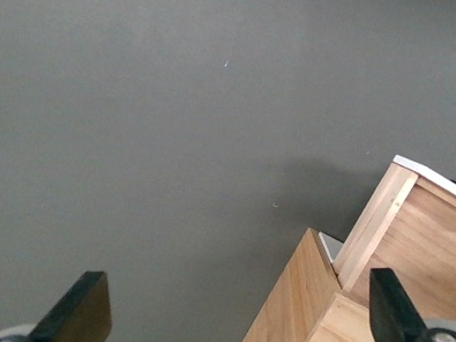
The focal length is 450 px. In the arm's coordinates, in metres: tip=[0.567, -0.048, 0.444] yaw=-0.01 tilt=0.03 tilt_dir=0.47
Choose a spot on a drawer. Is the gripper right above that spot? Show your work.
Drawer: at (439, 254)
Going straight down, the gripper lands at: (254, 150)
Offset right in the picture ≈ 0.210 m
Offset up in the picture ≈ -0.110 m
Picture right, in the arm's axes = (cos(yaw), sin(yaw)) = (cos(-0.01), sin(-0.01)) = (1.000, -0.010)
Picture up, in the arm's axes = (-sin(yaw), cos(yaw)) = (0.010, 1.000)
Move = offset right * picture right + offset up * picture up = 0.210 * (1.000, -0.010) + (-0.110) * (0.010, 1.000) = (0.209, -0.112) m
New position = tip + move = (0.567, -0.048) + (0.209, -0.112) = (0.776, -0.160) m
Distance to move = sqrt(0.209^2 + (-0.112)^2) = 0.237 m
Lined up (within 0.02 m)? 0.237 >= 0.02, so no
